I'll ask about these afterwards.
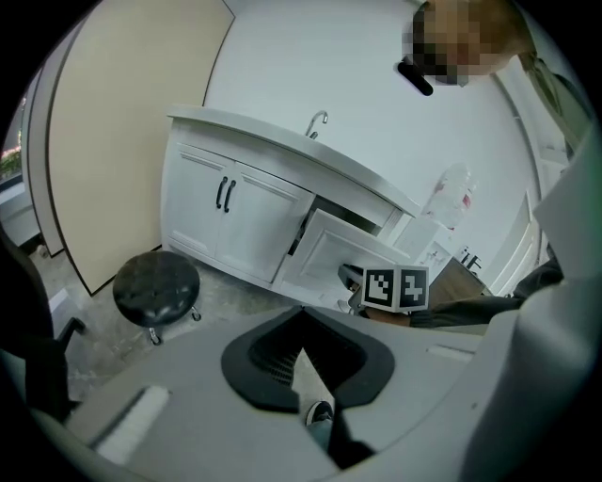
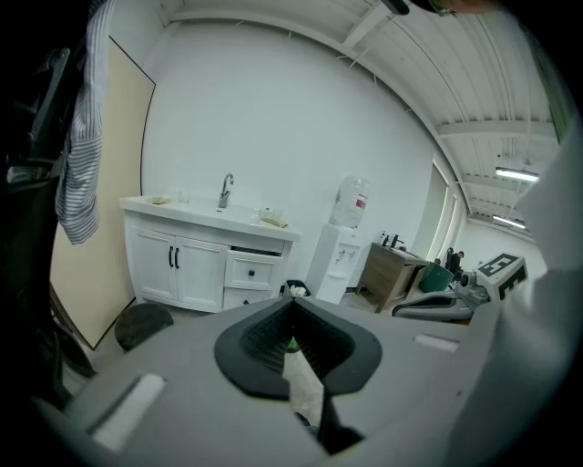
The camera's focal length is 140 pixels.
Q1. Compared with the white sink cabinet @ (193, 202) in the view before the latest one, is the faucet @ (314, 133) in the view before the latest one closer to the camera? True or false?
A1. False

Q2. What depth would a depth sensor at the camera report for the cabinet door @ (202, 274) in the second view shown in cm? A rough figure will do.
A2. Approximately 67 centimeters

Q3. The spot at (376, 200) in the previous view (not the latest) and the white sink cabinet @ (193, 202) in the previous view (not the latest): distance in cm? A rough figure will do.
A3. Approximately 70 centimeters

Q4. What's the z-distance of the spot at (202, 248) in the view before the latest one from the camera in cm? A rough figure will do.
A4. Approximately 58 centimeters

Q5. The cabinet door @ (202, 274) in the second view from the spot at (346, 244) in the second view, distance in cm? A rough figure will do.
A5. Approximately 105 centimeters

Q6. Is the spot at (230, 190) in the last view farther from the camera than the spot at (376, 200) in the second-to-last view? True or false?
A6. True

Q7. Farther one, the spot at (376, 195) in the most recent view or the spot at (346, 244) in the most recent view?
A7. The spot at (376, 195) in the most recent view

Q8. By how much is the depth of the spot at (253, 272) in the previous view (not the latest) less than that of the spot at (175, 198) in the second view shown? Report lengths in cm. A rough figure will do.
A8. 24 centimeters

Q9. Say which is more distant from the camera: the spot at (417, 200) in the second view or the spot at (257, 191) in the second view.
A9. The spot at (417, 200) in the second view

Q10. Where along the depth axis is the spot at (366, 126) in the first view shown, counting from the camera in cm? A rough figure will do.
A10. Approximately 68 centimeters

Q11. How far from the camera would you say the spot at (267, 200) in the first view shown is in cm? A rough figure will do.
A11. Approximately 47 centimeters

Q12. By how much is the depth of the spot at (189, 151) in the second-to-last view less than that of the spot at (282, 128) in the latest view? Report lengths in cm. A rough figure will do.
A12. 57 centimeters

